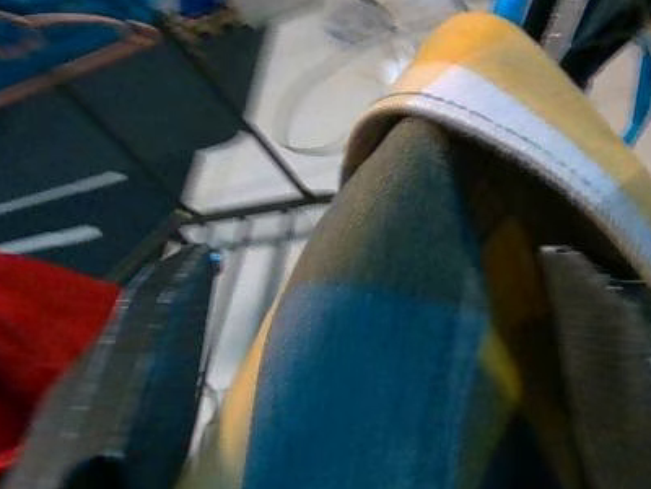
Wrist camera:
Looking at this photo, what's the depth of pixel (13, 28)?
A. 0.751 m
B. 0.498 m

A.

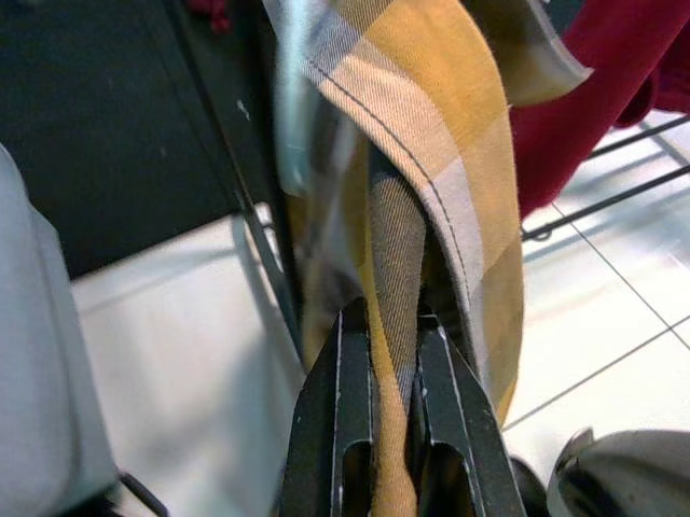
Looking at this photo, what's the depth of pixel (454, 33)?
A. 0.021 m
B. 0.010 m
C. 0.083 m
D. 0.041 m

C.

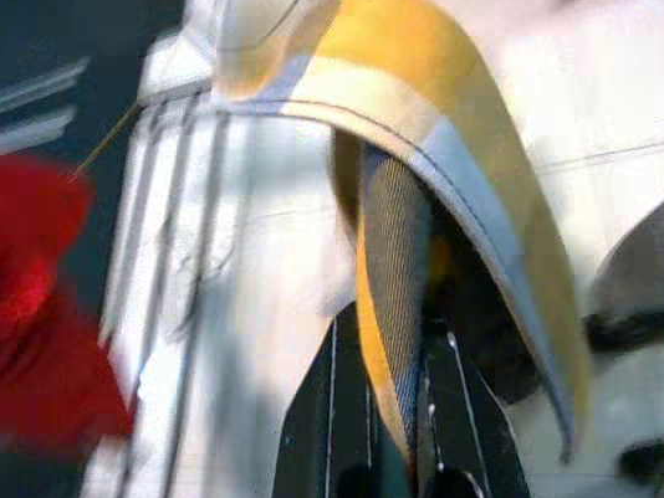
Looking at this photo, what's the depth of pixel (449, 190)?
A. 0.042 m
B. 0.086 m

B.

